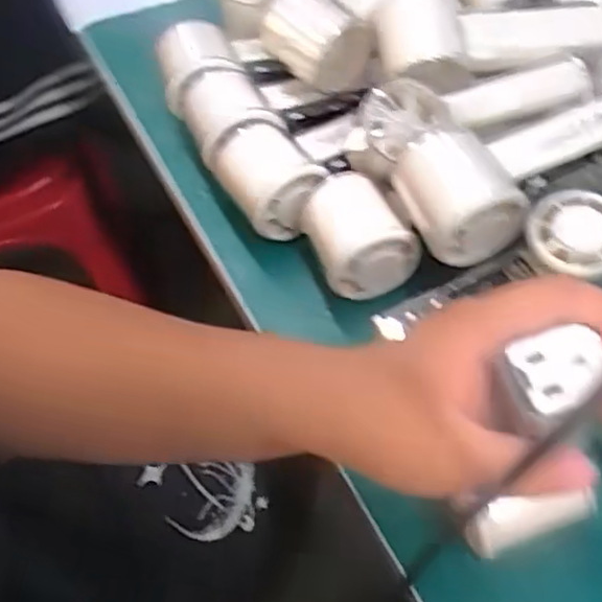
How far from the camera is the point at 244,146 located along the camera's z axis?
1.480 feet

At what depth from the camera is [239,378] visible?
30.3cm

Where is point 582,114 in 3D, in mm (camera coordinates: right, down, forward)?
(166, -109, 396)

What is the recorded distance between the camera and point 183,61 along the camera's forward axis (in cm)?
50.7

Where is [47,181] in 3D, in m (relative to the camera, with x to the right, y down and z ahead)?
(-0.312, -0.150, 0.896)

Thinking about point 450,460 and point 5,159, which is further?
point 5,159

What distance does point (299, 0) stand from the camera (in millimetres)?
465

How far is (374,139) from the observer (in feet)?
1.330

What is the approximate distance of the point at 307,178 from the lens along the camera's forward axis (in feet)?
1.418

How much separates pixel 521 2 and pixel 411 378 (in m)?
0.312

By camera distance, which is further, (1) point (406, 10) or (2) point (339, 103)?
(2) point (339, 103)

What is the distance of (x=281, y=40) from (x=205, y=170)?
0.350 ft

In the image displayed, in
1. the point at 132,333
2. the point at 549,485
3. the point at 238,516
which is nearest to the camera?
the point at 549,485

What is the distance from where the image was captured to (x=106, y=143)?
3.192 ft

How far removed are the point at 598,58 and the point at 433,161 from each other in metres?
0.165

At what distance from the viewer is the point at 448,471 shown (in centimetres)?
25.6

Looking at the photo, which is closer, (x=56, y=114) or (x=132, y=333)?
(x=132, y=333)

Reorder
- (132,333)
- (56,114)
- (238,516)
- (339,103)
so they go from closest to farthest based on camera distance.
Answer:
(132,333)
(339,103)
(238,516)
(56,114)

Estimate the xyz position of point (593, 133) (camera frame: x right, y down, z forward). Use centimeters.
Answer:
(16.6, -9.5, 38.4)

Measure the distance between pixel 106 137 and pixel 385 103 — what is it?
2.112 feet

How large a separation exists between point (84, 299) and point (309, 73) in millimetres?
218

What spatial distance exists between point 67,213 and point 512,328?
2.616 ft

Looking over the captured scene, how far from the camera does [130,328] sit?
350 mm
